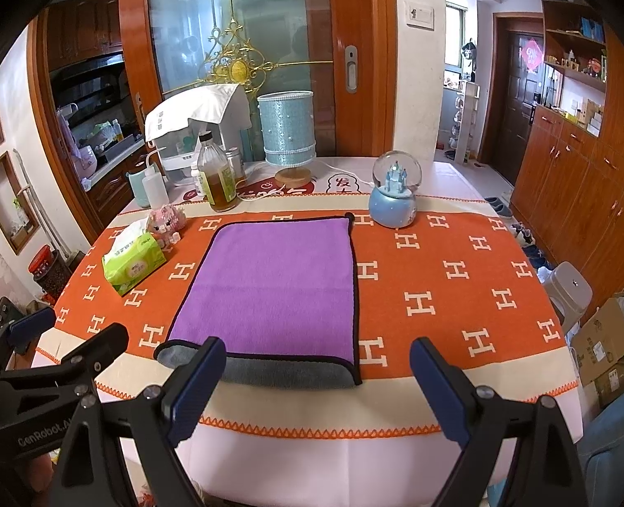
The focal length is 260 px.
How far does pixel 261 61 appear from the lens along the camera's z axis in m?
0.619

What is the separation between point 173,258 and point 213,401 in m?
0.325

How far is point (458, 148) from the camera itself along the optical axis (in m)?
2.528

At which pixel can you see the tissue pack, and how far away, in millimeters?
(133,261), 408 millimeters

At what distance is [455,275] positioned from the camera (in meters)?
0.398

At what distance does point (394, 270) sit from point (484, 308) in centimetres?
17.3

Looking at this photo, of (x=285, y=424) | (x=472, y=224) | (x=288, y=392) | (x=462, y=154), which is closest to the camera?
(x=285, y=424)

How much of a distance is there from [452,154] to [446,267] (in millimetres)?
3017

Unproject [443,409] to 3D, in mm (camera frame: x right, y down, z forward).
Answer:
(51, 59, 74)

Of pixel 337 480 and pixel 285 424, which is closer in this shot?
pixel 337 480

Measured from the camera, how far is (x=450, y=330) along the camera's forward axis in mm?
323

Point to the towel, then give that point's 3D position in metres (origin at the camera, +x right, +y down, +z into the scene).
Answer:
[276,278], at (-0.060, 0.041, 0.418)

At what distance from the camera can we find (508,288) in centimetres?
36.1

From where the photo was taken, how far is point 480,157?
2.588 metres

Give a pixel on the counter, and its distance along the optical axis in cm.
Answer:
(379, 468), 20.0 cm

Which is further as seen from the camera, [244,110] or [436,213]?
[244,110]

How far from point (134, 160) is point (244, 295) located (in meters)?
1.808

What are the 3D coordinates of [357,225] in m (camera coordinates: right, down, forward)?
(0.094, -0.059, 0.517)

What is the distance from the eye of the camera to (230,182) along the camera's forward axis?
562mm

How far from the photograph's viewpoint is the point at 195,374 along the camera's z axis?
0.085 metres
